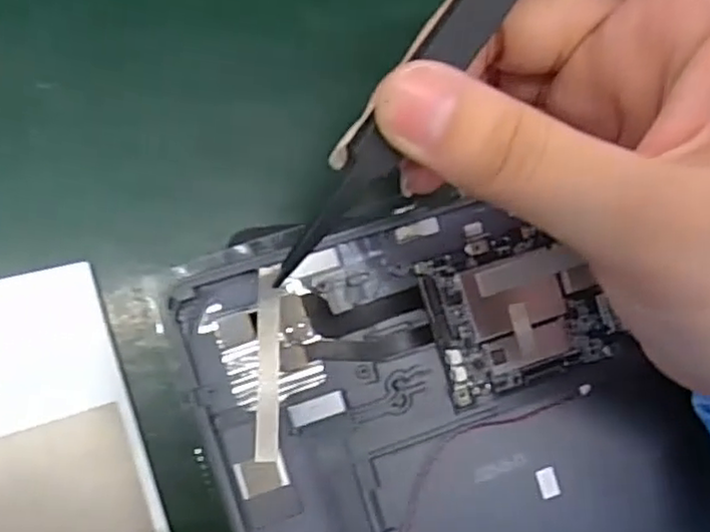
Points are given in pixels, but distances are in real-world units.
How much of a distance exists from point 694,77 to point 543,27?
3.7 cm

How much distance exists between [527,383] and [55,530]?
0.145 m

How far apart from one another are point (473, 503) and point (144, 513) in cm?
9.8

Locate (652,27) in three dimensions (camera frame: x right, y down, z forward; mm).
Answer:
(59, -47, 143)

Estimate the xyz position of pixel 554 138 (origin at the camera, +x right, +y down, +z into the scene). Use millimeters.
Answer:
(38, -24, 135)

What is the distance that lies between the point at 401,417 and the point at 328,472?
1.02 inches

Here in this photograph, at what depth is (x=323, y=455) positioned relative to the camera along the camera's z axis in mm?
190

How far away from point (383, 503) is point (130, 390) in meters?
0.082

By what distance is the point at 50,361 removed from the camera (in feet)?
0.653

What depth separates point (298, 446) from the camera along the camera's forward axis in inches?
7.43

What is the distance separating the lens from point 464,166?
0.460 feet

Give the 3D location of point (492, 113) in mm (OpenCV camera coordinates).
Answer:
(27, -29, 138)

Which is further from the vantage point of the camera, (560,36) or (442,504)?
(442,504)

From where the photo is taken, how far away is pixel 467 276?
0.664 feet

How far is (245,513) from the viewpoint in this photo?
18.5cm

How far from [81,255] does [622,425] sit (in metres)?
0.171

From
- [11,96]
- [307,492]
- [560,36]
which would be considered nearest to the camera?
[560,36]

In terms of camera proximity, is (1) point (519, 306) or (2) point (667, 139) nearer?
(2) point (667, 139)

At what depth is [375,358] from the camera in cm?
19.6

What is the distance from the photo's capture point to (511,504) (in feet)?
0.664

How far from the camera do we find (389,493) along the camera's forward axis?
194 mm

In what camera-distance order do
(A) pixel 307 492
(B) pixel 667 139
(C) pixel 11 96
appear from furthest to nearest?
1. (C) pixel 11 96
2. (A) pixel 307 492
3. (B) pixel 667 139
